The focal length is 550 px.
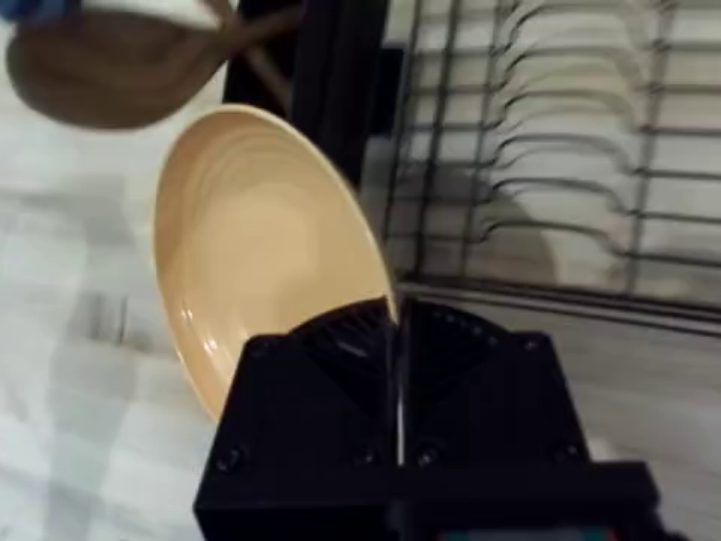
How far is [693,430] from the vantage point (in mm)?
342

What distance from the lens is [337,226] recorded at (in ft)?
0.697

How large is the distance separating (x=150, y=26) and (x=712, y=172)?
0.345 metres

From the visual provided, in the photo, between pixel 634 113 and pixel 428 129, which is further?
pixel 428 129

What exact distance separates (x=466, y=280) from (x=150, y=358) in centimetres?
30.4

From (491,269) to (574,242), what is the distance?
61mm

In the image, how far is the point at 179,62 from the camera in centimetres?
27.9

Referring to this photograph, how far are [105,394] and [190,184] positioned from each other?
375mm

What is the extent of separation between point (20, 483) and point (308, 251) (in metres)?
0.519

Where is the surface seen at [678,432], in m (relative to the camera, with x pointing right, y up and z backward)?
(0.205, -0.104, -0.345)

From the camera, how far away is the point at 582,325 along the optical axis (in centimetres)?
37.3

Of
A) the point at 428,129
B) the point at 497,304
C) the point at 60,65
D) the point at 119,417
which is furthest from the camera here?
the point at 119,417

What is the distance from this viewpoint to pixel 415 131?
0.431 m

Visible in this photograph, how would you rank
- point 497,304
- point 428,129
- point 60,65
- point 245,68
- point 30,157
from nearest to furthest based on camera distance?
point 60,65 → point 245,68 → point 497,304 → point 428,129 → point 30,157

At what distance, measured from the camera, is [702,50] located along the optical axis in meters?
0.352

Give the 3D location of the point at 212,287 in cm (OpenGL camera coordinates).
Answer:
(-6.9, -0.8, -26.1)

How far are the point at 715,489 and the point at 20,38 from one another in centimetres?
45.3

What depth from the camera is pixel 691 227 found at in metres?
0.349

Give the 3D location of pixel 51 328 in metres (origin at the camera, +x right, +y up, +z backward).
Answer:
(-0.311, -0.058, -0.574)

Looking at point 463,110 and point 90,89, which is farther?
point 463,110

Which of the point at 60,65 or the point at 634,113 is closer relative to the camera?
the point at 60,65

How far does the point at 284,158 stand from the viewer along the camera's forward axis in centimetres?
22.0

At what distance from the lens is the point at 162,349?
0.515 m
